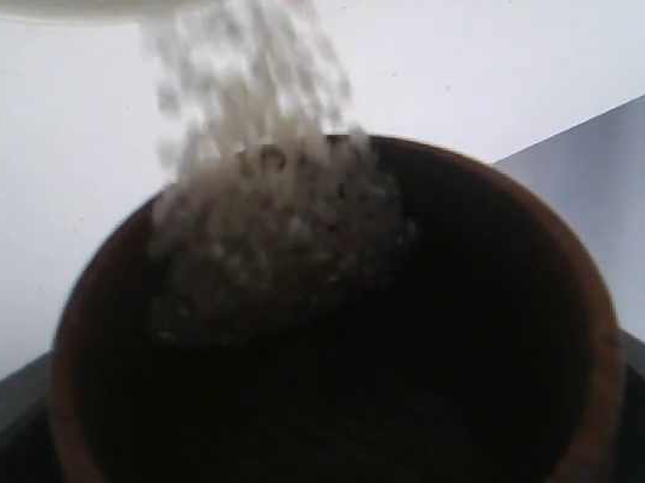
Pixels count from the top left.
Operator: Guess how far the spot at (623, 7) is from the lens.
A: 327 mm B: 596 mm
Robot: A
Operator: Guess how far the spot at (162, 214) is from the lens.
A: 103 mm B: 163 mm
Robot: A
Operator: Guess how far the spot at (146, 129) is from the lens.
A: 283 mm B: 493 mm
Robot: A
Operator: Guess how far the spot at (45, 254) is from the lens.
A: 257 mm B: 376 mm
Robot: B
